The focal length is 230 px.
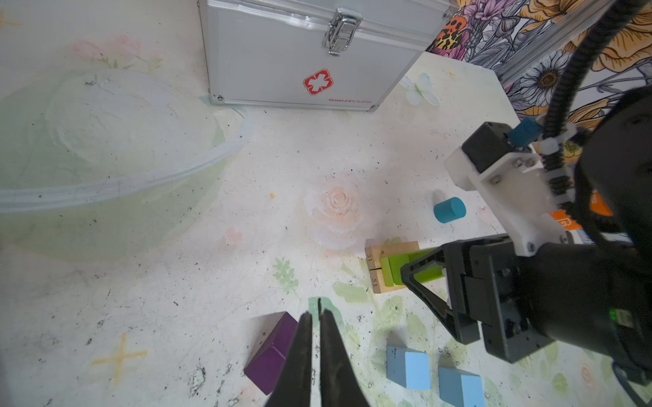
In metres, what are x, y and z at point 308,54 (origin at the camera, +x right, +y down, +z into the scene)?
(-0.010, -0.144, 0.249)

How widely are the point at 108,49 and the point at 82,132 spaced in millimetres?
103

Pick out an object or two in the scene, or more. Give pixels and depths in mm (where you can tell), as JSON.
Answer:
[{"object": "see-through bowl", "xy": [105, 182]}, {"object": "purple roof block", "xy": [271, 348], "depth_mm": 190}]

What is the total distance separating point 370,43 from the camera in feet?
0.841

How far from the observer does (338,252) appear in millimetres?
273

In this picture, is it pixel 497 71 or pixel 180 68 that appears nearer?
pixel 180 68

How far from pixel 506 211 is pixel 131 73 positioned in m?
0.380

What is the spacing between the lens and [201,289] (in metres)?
0.210

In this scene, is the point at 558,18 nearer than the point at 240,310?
No

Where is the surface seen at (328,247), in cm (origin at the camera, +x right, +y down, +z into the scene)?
(1.2, 5.6, 27.1)

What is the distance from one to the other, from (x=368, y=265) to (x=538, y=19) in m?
0.695

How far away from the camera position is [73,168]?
206 millimetres

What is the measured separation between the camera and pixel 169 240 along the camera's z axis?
8.44 inches

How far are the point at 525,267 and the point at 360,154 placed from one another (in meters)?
0.229

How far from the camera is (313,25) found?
0.220 metres

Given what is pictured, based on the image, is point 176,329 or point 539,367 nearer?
point 176,329

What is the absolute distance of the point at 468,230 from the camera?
0.369 meters

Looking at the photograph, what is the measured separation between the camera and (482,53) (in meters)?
0.590
